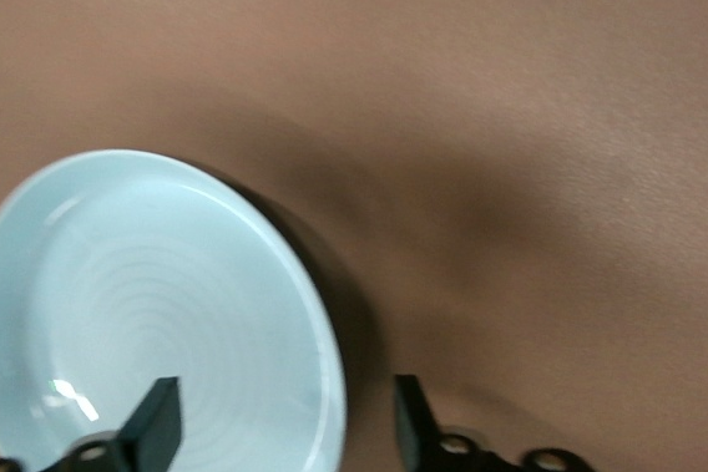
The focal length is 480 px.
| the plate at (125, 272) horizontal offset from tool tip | left by 7.3 cm |
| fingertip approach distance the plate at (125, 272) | 5.1 cm |
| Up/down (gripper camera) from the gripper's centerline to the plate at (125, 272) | up |
